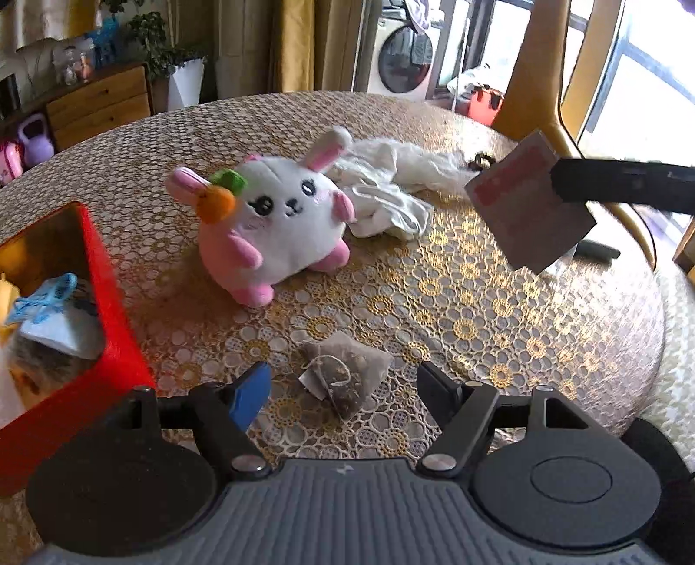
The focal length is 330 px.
Is it the case that the spot at pixel 128,194 is closer to the camera than the spot at pixel 474,98?
A: No B: Yes
Answer:
B: Yes
Find the depth of the spot at pixel 536,121.
A: 1383 mm B: 168 mm C: 340 mm D: 685 mm
Answer:
D: 685 mm
How much depth separates the spot at pixel 321,303 from the spot at pixel 449,53?
A: 1660 mm B: 986 mm C: 585 mm
Answer:
A: 1660 mm
Depth to the spot at pixel 282,377, please.
A: 27 mm B: 195 mm C: 52 mm D: 100 mm
Answer:
B: 195 mm
distance from camera to the spot at pixel 545,149?
A: 59 mm B: 114 mm C: 31 mm D: 16 mm
Answer:
B: 114 mm
